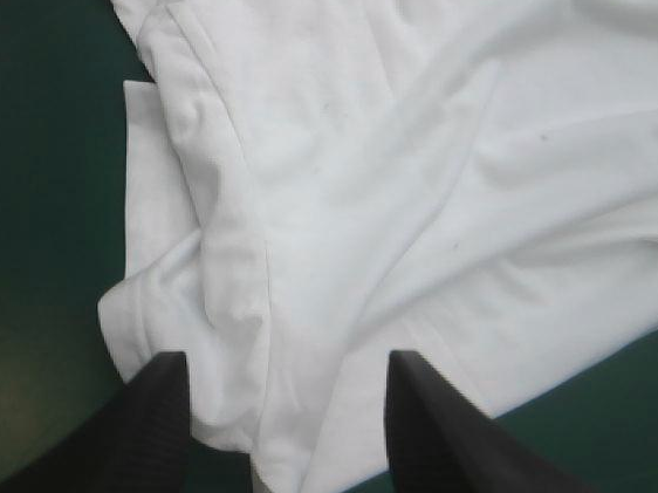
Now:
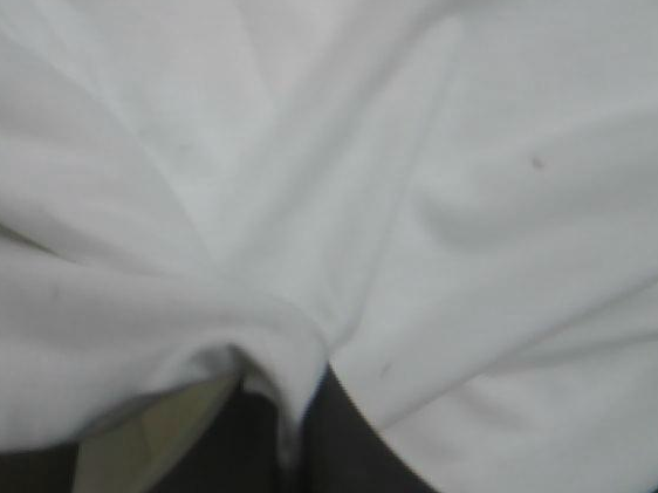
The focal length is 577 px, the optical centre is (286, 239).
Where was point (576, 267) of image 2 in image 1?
[575, 205]
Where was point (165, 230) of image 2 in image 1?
[335, 153]
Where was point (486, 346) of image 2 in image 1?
[517, 242]
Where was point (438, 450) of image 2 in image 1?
[486, 311]
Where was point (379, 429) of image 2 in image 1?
[449, 286]
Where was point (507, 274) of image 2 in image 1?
[532, 206]
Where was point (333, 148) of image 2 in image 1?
[429, 122]
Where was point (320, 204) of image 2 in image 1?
[420, 153]
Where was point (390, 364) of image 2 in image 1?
[458, 248]
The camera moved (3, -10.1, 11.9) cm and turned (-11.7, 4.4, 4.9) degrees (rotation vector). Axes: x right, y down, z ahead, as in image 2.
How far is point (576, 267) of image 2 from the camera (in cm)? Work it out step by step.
In image 1: (575, 205)
Lens distortion: small
Corrected for the turn = (575, 205) rotated by (11.7, -4.4, -4.9) degrees = (522, 64)
Disparity in y = 64 - 267 = -203 px
Pixels from centre = 64 - 239 = -175 px
Depth = (focal length * move down - pixels from centre * move ahead) / disparity = (577 * (-10.1) - (-175) * 11.9) / (-203) = (-5827.7 - (-2082.5)) / (-203) = -3745.2 / (-203) = 18.4 cm
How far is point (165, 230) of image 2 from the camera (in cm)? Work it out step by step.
In image 1: (335, 153)
Lens distortion: small
Corrected for the turn = (335, 153) rotated by (11.7, -4.4, -4.9) degrees = (279, 25)
Disparity in y = 25 - 230 = -205 px
Pixels from centre = 25 - 239 = -214 px
Depth = (focal length * move down - pixels from centre * move ahead) / disparity = (577 * (-10.1) - (-214) * 11.9) / (-205) = (-5827.7 - (-2546.6)) / (-205) = -3281.1 / (-205) = 16.0 cm
